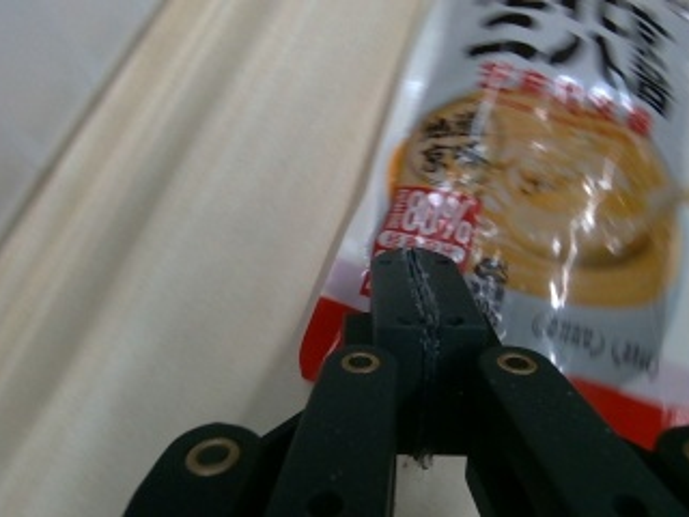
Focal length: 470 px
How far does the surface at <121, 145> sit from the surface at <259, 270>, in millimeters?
52 millimeters
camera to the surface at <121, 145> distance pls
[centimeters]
12.9 centimeters
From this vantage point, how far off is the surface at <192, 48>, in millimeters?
139 millimeters
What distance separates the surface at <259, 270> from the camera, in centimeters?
12.1 centimeters
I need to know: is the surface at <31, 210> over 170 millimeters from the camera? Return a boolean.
false
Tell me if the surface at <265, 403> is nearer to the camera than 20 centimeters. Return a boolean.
true
